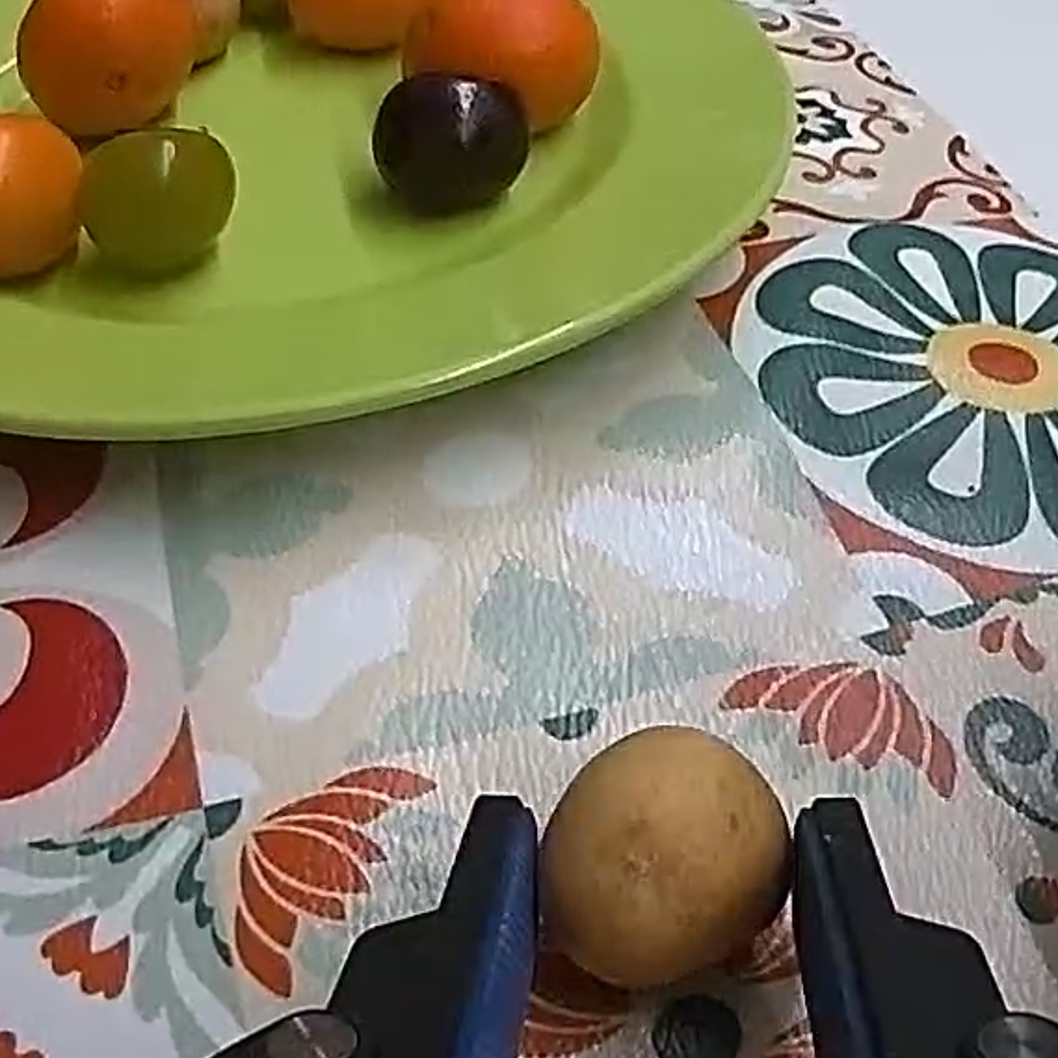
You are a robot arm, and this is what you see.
A crop window starts centred on the image; to move it farther from the large orange at (x=103, y=36), should it slide right or left?
right

Which would survive longer if the image were gradually cropped from the left: the tan round fruit at (x=661, y=841) or the large orange at (x=103, y=36)?
the tan round fruit

Would a depth camera at this viewpoint give the large orange at (x=103, y=36) a greater depth reading than the tan round fruit at (x=661, y=841)?
yes

Dragging both straight at the camera, does the tan round fruit at (x=661, y=841) reach it before the large orange at (x=103, y=36)?
yes

Suppose the green plate at (x=330, y=304) and a cup placed at the exact middle of the image trade positions. Which way does the cup travel, right or left?
left

